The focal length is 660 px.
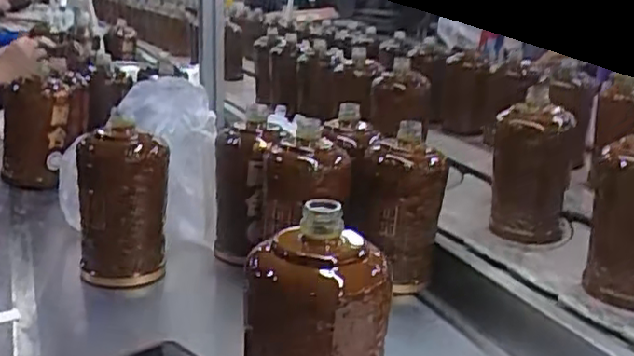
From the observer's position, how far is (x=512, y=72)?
1306 mm

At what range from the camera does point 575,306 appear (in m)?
0.639

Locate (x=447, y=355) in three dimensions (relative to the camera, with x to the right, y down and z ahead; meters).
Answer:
(0.118, 0.161, 0.600)

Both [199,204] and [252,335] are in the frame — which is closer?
[252,335]

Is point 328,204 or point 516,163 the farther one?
point 516,163

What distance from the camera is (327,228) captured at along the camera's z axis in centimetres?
41.5

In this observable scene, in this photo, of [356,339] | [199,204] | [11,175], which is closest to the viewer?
[356,339]

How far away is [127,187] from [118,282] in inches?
4.07

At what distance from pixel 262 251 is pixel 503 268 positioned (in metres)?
0.375

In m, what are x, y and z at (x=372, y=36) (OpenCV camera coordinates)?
(0.172, -0.439, 2.059)

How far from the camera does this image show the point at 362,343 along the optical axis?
0.397 metres

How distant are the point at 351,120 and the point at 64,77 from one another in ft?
1.586

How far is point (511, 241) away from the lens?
81.8cm

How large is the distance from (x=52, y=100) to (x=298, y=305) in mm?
706

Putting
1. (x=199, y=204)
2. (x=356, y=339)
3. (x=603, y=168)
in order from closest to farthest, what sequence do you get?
(x=356, y=339)
(x=603, y=168)
(x=199, y=204)

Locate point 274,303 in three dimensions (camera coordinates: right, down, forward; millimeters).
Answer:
(-26, 75, 399)

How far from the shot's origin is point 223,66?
235.8cm

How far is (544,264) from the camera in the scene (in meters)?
0.775

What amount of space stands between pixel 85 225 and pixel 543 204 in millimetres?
533

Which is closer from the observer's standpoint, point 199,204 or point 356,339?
point 356,339

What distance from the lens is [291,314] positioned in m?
0.389

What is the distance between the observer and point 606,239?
2.146 ft

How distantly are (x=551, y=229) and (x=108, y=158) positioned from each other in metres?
0.531
